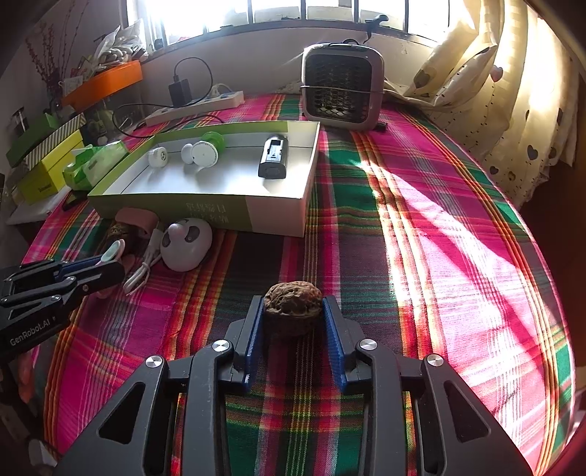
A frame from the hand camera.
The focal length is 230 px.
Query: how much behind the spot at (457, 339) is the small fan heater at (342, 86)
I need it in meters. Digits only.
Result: 0.139
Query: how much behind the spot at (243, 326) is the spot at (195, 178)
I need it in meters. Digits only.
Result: 0.134
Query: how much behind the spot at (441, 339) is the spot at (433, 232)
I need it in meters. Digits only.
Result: 0.054
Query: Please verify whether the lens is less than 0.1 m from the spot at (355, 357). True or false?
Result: true
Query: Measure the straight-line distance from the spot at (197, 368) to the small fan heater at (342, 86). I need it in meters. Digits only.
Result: 0.329
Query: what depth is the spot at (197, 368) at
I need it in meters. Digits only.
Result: 0.064
